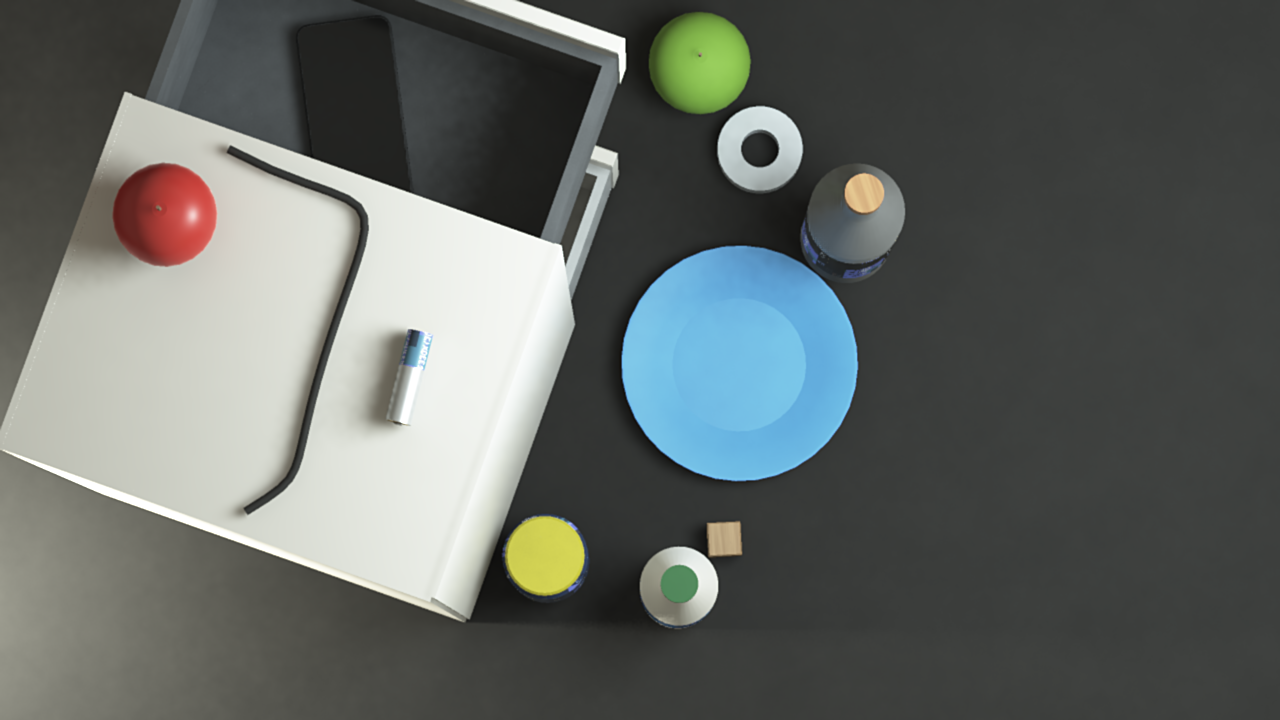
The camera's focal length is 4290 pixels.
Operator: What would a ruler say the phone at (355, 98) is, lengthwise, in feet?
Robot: 0.4ft
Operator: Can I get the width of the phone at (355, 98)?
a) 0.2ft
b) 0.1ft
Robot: a)
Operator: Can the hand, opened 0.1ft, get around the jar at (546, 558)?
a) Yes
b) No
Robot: b)
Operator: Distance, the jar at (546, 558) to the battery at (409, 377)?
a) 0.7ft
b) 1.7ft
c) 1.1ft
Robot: b)
